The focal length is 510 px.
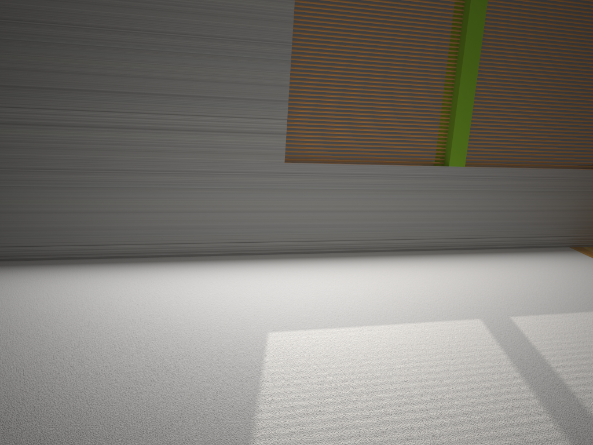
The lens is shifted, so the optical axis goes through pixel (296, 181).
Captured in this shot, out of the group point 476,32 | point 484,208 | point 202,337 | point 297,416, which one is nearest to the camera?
point 297,416

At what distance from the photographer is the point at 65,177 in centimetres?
319

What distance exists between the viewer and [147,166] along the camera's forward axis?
330 cm

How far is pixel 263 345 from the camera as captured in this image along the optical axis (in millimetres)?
2440

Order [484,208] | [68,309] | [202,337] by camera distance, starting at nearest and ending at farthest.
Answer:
[202,337]
[68,309]
[484,208]

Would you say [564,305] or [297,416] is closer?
[297,416]

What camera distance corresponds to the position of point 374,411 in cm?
201

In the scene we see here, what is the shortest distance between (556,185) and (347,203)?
1781 mm

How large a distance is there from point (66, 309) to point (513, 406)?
2.17 m

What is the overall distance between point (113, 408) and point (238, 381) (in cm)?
50

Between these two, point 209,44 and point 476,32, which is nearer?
point 209,44

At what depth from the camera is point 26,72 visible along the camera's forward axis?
9.87ft

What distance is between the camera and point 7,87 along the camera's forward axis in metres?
3.00

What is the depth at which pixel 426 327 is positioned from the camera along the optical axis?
2.73 metres

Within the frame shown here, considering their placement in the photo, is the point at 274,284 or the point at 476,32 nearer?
the point at 274,284

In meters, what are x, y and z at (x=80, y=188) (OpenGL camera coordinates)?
(-1.36, -0.04, -3.23)

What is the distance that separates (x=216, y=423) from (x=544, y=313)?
2.07m

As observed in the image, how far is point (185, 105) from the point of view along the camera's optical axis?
327 cm

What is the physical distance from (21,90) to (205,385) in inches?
81.6

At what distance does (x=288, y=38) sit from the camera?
334 cm

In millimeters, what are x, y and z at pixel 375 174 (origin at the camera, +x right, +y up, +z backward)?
(573, 49, -3708)

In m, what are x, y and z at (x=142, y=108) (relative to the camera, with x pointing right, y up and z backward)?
(-0.96, 0.46, -3.21)

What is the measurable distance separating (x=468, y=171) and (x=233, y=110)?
1839 millimetres
